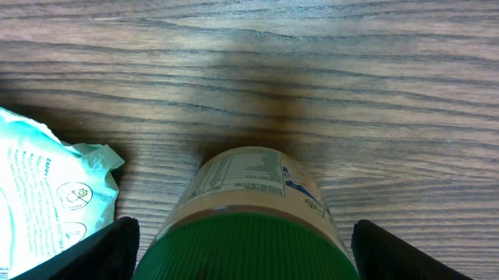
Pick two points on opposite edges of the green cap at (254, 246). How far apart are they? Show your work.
Real size ≈ 5.1 cm
Endpoints: (152, 246), (334, 246)
Size in pixels = 334 - 152 = 182 px
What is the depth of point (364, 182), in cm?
12.5
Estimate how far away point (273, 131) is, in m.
0.121
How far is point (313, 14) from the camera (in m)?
0.107
